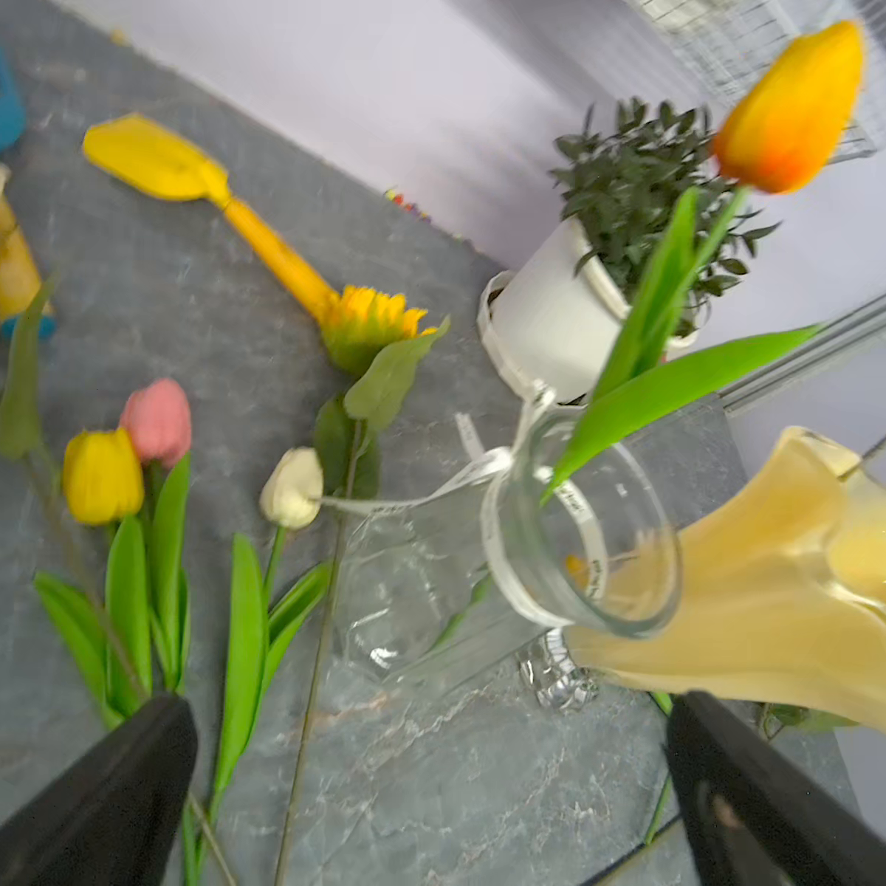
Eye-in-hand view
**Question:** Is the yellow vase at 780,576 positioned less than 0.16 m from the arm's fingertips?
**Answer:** No

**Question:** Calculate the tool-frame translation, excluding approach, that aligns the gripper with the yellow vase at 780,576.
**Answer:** Right by 0.162 m; down by 0.065 m

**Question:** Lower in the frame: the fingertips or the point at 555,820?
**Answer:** The point at 555,820

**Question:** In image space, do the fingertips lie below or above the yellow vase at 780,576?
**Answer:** Below

